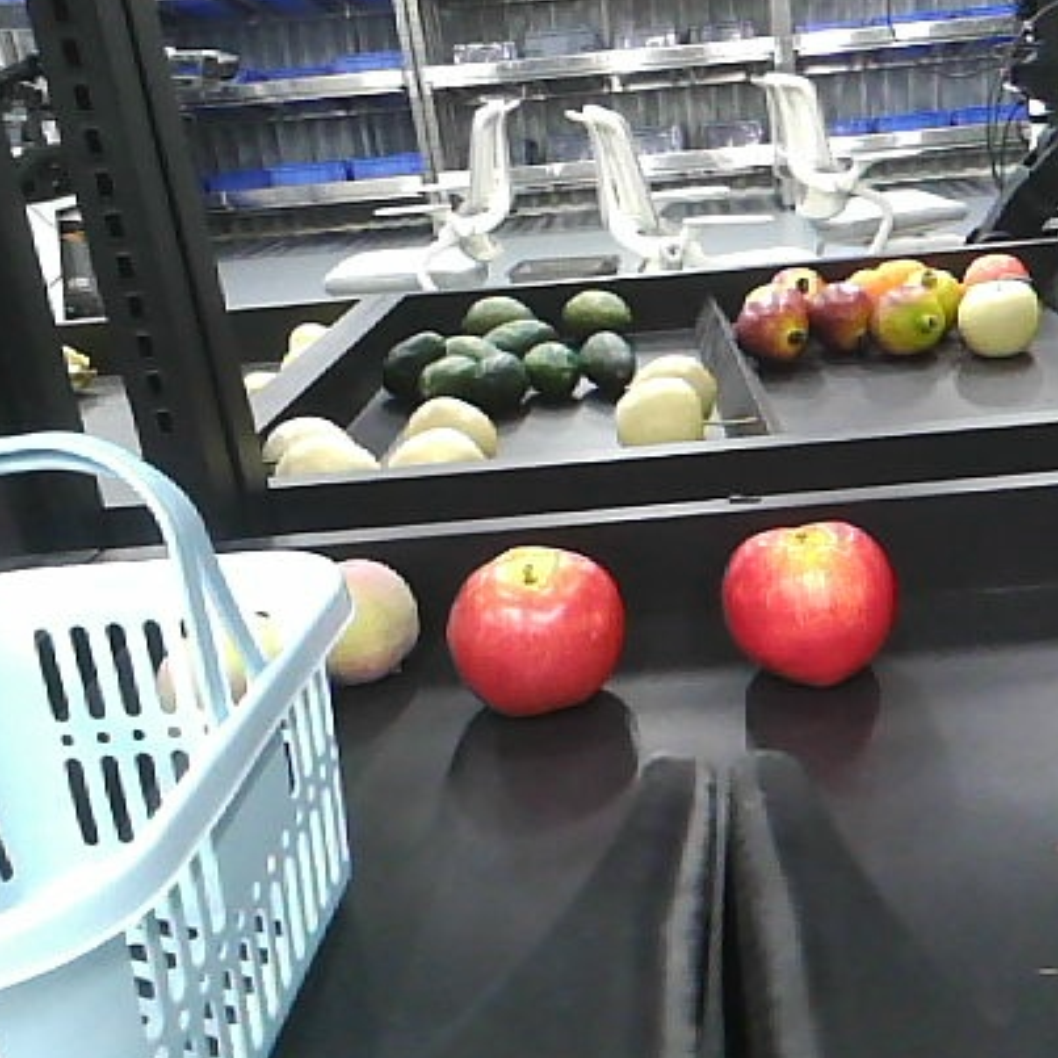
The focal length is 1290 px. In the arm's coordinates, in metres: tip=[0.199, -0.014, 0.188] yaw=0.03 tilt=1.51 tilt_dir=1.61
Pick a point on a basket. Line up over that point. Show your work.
Basket: pixel (122, 867)
Where the gripper would land: below the picture
Error right in the picture ≈ -0.166 m
Error up in the picture ≈ 0.188 m
Picture right, in the arm's axes = (cos(yaw), sin(yaw)) = (cos(0.03), sin(0.03)) = (1.000, 0.030)
Picture up, in the arm's axes = (-sin(yaw), cos(yaw)) = (-0.030, 1.000)
Move = error right × picture right + error up × picture up = -0.166 × (1.000, 0.030) + 0.188 × (-0.030, 1.000) = (-0.172, 0.183) m
Target = tip + move = (0.199, -0.014) + (-0.172, 0.183) = (0.027, 0.169) m
Length of the move = √((-0.172)² + 0.183²) = 0.251 m
Already lined up (within 0.02 m)? 0.251 ≥ 0.02, so no
